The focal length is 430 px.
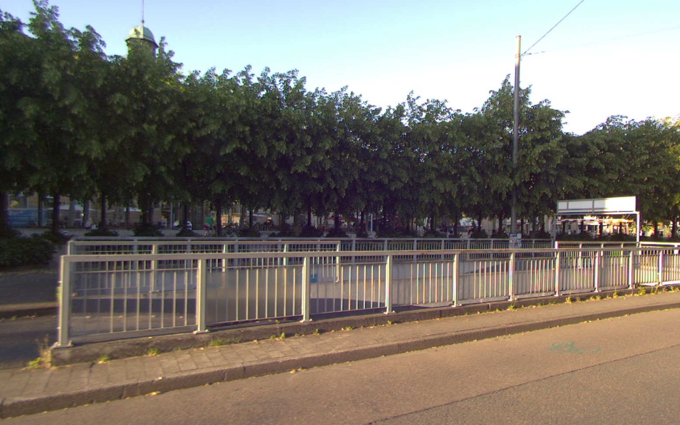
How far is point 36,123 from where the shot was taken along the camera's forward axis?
520 inches

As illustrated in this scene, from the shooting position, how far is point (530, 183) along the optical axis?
21.0 metres

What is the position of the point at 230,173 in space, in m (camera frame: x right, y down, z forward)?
(-4.28, -1.45, 17.32)

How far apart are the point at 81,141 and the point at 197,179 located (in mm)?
6070

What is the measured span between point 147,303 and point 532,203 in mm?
18580

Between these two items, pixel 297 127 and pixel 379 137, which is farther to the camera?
pixel 379 137

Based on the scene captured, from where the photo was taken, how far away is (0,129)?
12.6 meters

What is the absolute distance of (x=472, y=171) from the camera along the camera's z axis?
1998cm

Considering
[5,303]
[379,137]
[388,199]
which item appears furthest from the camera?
[388,199]

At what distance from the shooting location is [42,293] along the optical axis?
28.7 ft

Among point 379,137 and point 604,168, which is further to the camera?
point 604,168

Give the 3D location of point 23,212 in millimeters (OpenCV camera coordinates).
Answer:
(-37930, 19, 54669)

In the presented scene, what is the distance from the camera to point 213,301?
9.03 meters

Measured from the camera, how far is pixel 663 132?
23385mm

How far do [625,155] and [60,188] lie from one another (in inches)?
1017

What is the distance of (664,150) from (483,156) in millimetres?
11083

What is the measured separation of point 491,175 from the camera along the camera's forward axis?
809 inches

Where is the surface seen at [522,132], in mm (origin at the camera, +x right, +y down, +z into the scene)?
(9053, -3802, 20902)

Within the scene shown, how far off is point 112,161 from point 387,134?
11.2 m

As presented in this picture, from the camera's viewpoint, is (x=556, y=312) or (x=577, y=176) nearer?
(x=556, y=312)

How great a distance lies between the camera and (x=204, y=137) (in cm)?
1629

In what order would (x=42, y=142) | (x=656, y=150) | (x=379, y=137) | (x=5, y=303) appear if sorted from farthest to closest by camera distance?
(x=656, y=150) → (x=379, y=137) → (x=42, y=142) → (x=5, y=303)

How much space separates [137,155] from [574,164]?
2019 cm
